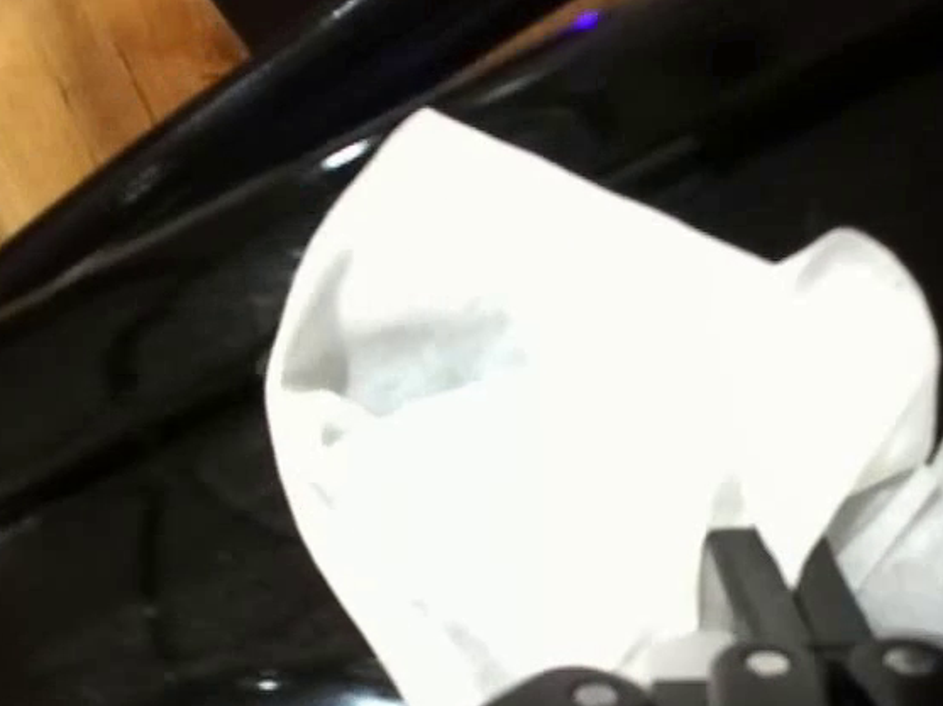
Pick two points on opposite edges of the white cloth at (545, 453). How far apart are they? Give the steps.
Real size ≈ 9.1 cm
Edge pixels: (268, 375), (895, 551)
Apparent size = √((895 − 268)² + (551 − 375)²) = 651 px
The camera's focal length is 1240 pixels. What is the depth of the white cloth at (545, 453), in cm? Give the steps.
Depth = focal length × real size ÷ apparent size = 1240 × 9.1 ÷ 651 = 17.3 cm
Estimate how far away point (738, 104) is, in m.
0.177
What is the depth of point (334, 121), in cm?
25.9
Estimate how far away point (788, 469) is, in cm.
16.7
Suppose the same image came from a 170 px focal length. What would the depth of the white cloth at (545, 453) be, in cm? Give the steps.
Depth = focal length × real size ÷ apparent size = 170 × 9.1 ÷ 651 = 2.4 cm
